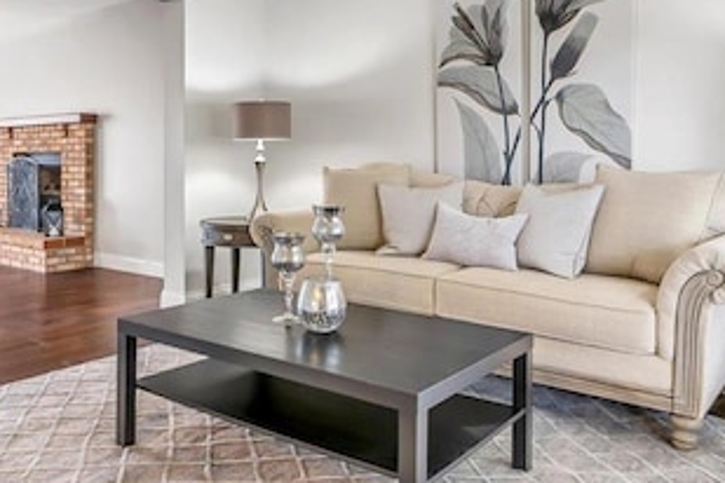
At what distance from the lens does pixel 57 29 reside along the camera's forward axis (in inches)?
255

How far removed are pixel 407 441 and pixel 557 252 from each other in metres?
1.64

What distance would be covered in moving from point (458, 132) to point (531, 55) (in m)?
0.62

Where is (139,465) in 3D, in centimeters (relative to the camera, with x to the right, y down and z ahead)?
(-77, 75, 241)

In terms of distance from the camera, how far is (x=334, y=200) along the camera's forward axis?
4.21m

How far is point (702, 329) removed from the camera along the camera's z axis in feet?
8.76

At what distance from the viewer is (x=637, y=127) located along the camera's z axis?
368cm

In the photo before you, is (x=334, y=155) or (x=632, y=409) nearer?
(x=632, y=409)

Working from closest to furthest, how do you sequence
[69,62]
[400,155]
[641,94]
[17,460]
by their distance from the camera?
[17,460], [641,94], [400,155], [69,62]

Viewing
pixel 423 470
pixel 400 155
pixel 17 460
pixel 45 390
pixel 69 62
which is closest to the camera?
pixel 423 470

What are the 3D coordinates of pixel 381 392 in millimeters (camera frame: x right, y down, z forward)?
(37, 385, 1916)

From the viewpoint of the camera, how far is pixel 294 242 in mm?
2516

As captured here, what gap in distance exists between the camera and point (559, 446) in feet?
9.07

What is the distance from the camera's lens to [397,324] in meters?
2.56

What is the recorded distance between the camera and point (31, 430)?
104 inches

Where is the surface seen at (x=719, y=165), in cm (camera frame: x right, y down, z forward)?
(165, -38, 351)

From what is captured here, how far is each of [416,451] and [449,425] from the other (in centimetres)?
49

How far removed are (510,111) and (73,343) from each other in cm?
278

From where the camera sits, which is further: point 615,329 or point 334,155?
point 334,155

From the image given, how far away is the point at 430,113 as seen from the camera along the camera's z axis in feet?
14.4

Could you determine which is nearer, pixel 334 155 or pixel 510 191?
pixel 510 191

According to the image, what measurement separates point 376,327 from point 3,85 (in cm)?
646

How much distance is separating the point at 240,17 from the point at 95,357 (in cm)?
263
